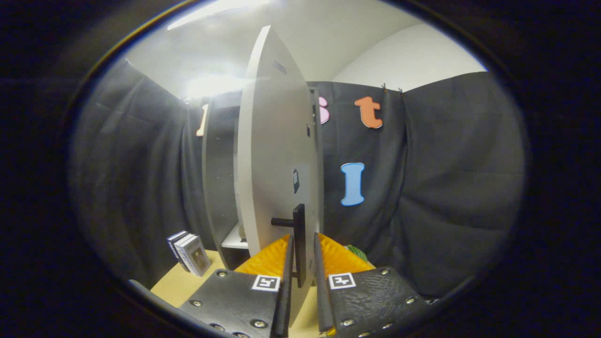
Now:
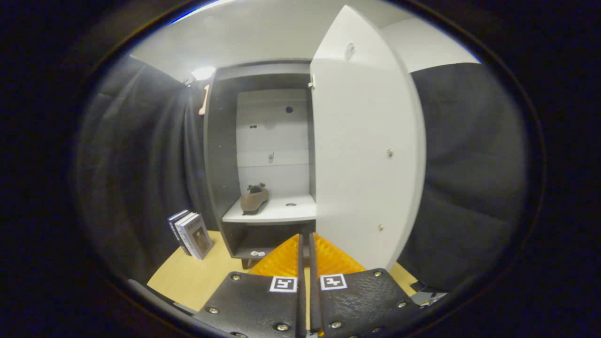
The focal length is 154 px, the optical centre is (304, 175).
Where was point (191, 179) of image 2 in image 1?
[189, 200]
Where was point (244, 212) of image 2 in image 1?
[242, 239]
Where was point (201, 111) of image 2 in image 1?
[199, 133]
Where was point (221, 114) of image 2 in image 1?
[219, 143]
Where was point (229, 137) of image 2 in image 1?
[226, 165]
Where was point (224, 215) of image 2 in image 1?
[223, 241]
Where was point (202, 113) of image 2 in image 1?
[200, 135]
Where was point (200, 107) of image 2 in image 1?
[198, 128]
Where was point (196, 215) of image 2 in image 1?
[194, 236]
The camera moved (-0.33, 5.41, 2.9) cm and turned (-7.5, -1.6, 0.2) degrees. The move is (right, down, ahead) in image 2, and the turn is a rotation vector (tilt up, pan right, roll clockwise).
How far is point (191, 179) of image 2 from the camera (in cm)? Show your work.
Match in image 1: (189, 200)
Lens distortion: too large to triangulate
Estimated depth ≈ 84.7 cm
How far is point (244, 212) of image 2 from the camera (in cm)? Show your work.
Match in image 1: (242, 239)
Lens distortion: too large to triangulate
Estimated depth ≈ 47.8 cm
